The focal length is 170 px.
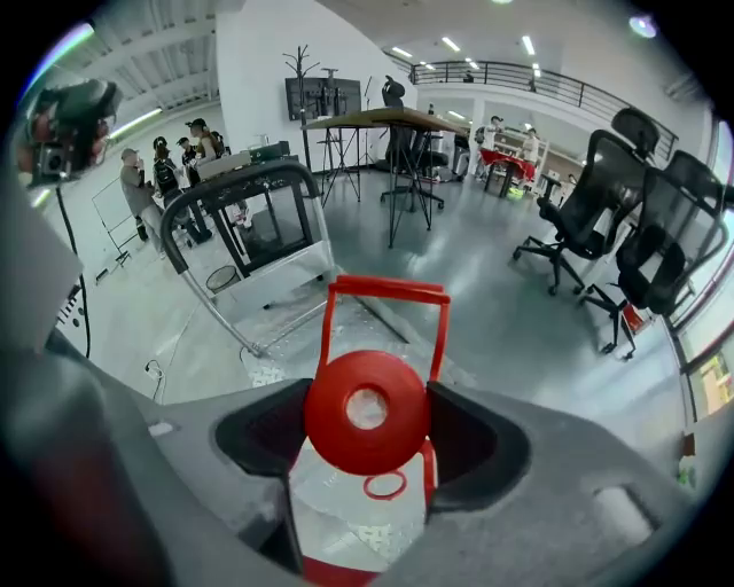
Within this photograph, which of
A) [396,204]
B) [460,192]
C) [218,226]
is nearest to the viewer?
[218,226]

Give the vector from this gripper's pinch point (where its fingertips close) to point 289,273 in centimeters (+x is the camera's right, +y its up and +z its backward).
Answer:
(-28.9, 15.0, -51.7)

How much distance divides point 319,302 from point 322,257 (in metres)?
0.53

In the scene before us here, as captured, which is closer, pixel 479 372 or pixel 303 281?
pixel 479 372

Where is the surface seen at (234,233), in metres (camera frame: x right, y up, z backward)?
(-1.334, 0.661, -1.429)

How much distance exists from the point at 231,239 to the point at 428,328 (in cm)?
104.4

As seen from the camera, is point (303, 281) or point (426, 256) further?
point (426, 256)

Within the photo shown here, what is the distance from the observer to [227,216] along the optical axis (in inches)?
51.93

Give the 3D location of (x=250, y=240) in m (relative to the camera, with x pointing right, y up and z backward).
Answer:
(-0.847, 0.427, -1.084)

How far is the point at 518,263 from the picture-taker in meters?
1.00

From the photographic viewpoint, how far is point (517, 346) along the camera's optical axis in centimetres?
60.1

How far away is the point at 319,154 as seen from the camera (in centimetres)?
235.4

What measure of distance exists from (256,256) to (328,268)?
55.6 cm

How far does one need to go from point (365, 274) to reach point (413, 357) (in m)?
0.47

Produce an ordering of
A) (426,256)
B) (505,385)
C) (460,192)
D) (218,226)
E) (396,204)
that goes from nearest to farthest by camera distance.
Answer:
(505,385)
(218,226)
(426,256)
(396,204)
(460,192)

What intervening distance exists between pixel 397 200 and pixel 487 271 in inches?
48.65

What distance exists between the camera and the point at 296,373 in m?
0.67

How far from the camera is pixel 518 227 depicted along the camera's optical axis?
1455 mm

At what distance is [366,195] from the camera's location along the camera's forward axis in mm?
1854

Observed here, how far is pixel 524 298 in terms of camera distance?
0.78 m

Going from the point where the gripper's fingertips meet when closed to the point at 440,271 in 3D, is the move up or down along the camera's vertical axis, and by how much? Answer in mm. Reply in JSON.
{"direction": "up", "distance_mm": 209}

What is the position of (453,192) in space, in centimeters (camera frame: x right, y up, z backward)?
(126.1, 156.3, -213.9)

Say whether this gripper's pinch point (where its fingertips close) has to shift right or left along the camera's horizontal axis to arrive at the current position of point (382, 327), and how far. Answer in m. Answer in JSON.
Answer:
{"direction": "right", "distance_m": 0.080}

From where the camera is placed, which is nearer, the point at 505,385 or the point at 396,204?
the point at 505,385

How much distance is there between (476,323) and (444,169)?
120.80 inches

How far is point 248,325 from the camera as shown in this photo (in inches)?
40.40

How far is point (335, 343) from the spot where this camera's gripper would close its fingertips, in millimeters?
684
